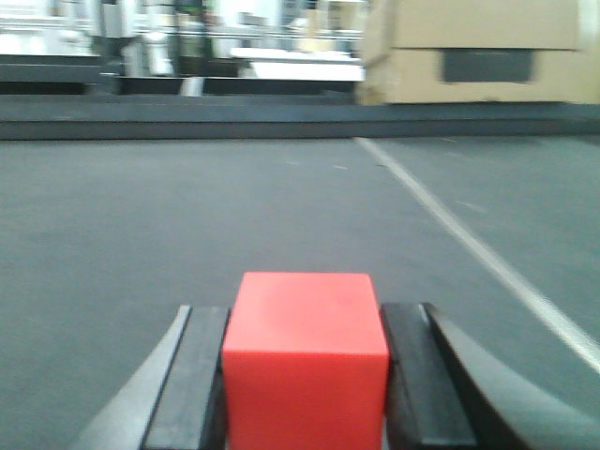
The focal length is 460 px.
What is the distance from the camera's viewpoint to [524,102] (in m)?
1.096

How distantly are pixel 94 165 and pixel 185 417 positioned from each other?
0.876 metres

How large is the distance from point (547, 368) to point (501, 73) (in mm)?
822

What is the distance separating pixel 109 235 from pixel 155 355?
0.575 meters

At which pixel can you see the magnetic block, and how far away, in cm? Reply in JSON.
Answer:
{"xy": [306, 366], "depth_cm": 9.8}

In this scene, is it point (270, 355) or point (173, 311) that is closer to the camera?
point (270, 355)

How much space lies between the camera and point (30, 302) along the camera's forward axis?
1.606 feet

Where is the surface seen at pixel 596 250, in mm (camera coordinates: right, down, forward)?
(396, 55, 623)

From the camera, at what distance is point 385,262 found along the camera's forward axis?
0.585 metres

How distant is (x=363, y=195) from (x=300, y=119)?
34.0cm

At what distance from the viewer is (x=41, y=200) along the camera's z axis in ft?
2.359

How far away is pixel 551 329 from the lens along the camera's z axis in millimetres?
460

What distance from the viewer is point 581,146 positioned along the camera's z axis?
106.1 centimetres

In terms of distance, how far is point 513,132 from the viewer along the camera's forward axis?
1.131m

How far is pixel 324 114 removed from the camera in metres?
1.058

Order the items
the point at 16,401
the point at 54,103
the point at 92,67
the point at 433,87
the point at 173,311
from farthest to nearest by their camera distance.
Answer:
the point at 92,67 > the point at 433,87 > the point at 54,103 > the point at 173,311 > the point at 16,401

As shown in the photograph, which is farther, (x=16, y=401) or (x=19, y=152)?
(x=19, y=152)

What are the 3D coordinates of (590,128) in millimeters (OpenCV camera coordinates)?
(710, -197, 1144)
